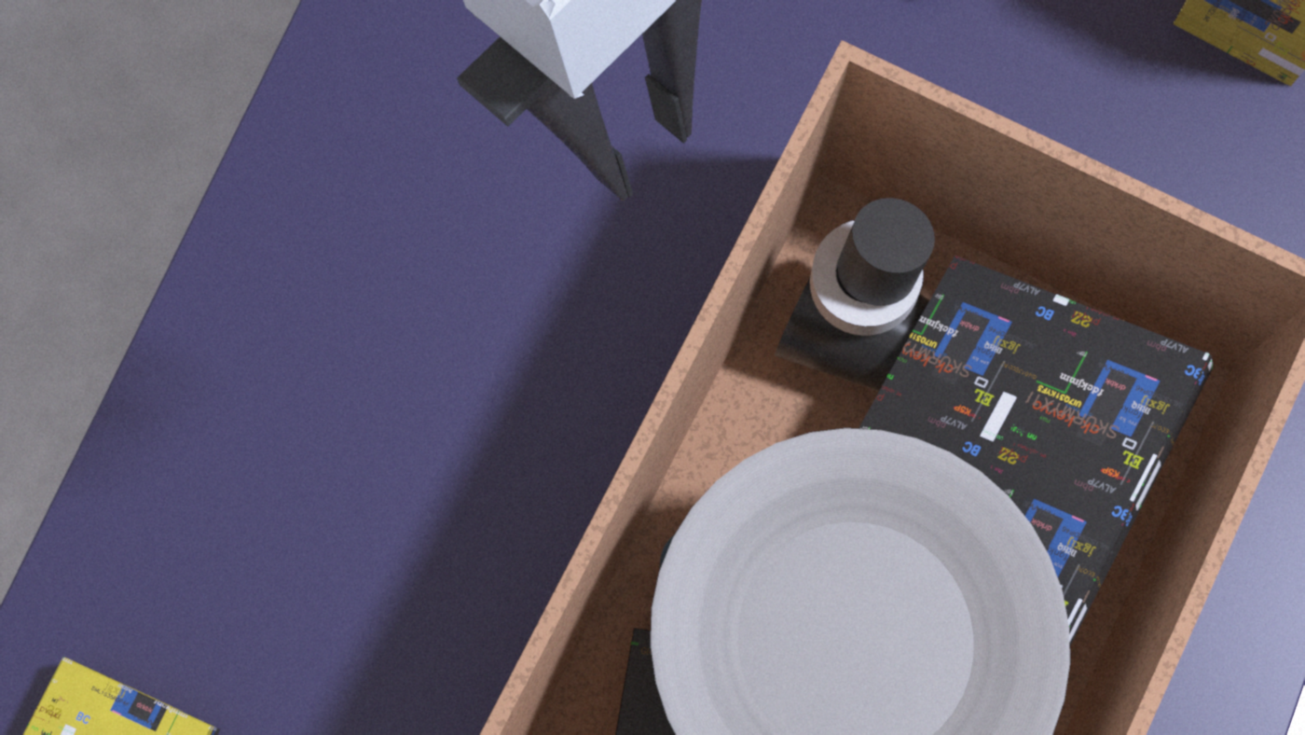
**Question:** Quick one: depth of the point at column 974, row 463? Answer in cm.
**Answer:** 103.2 cm

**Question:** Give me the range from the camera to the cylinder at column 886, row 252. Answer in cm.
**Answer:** 101.4 cm

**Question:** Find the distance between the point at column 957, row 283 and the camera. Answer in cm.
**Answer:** 107.4 cm

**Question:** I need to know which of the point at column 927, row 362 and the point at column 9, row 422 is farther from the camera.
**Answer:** the point at column 9, row 422

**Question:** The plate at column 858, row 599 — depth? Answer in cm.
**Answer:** 98.9 cm

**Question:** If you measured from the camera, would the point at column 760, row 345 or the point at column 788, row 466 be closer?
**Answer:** the point at column 788, row 466

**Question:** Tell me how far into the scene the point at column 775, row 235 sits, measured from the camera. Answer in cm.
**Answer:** 106.9 cm

